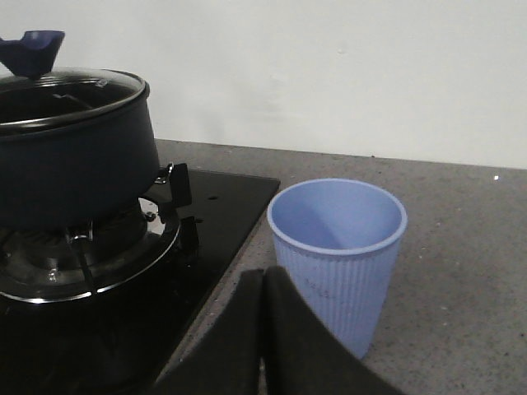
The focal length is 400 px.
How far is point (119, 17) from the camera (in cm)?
56.6
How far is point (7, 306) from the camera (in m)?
0.330
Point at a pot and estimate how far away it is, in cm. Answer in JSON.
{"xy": [74, 165], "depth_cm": 29.8}
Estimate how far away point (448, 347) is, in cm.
28.0
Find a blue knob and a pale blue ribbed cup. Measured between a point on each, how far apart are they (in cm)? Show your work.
Blue knob: at (32, 48), depth ≈ 31.7 cm
Pale blue ribbed cup: at (338, 254), depth ≈ 20.9 cm
Offset across the image ≈ 26.2 cm
Depth offset = 31.7 - 20.9 = 10.8 cm
Straight-line distance = √(offset across the image² + depth offset²) = √(26.2² + 10.8²) = 28.3 cm
